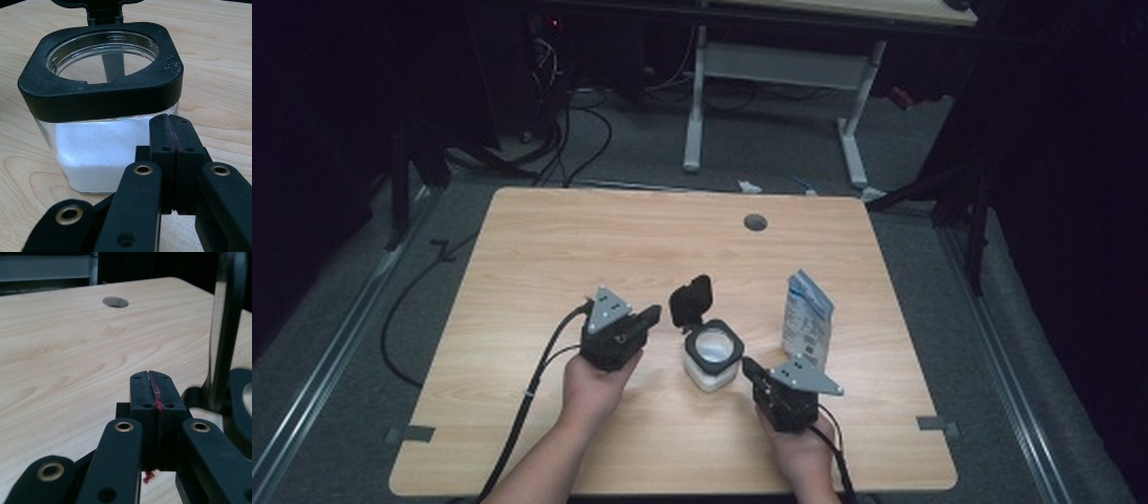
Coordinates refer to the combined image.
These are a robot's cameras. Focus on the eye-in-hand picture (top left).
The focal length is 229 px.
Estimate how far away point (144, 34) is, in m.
0.12
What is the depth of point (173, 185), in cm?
8.2
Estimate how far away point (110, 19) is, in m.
0.15
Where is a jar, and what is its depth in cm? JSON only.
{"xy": [102, 112], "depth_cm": 10.2}
